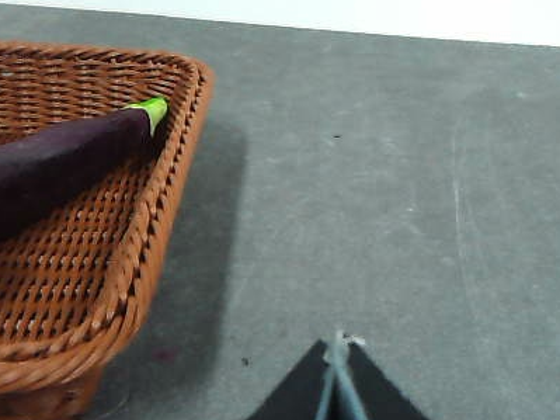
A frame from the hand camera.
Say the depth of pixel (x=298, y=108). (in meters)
0.525 m
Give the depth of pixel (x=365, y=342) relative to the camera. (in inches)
11.7 in
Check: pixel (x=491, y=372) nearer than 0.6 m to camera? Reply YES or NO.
YES
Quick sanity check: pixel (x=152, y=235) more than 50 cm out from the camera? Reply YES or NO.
NO
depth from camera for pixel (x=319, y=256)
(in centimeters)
35.4 cm
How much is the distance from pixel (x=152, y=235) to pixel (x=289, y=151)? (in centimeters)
20.4 cm
